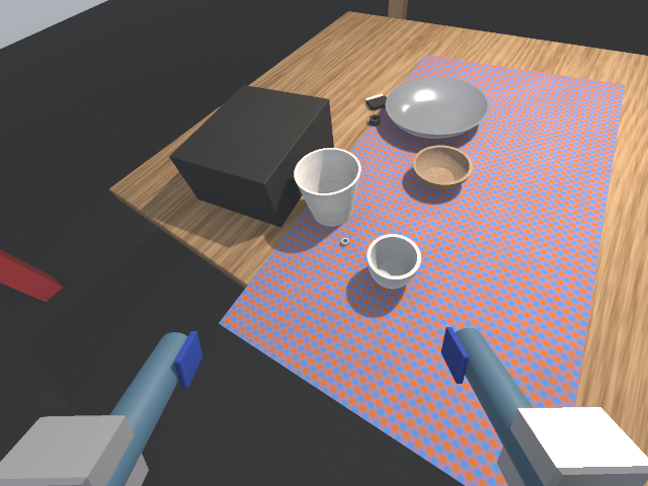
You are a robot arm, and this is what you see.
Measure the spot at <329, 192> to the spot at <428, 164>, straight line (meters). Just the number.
0.160
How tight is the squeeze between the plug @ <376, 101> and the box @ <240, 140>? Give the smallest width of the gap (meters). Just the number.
0.121
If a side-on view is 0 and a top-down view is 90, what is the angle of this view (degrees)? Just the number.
56
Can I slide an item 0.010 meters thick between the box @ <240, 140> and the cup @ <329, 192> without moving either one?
Yes.
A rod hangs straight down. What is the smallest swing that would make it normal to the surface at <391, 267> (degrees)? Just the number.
1
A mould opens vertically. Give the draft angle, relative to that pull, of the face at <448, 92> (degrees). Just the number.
50
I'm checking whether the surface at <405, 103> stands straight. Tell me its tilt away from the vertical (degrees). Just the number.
57
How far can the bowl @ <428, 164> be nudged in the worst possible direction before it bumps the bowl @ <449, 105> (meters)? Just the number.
0.021
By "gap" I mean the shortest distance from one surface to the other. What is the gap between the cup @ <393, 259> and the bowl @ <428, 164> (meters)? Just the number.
0.111
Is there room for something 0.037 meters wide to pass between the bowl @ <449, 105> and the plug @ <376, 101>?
No.
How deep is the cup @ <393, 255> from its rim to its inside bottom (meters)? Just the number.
0.043
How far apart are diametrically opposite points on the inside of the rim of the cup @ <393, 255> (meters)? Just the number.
0.051
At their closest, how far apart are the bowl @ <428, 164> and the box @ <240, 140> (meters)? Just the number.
0.142
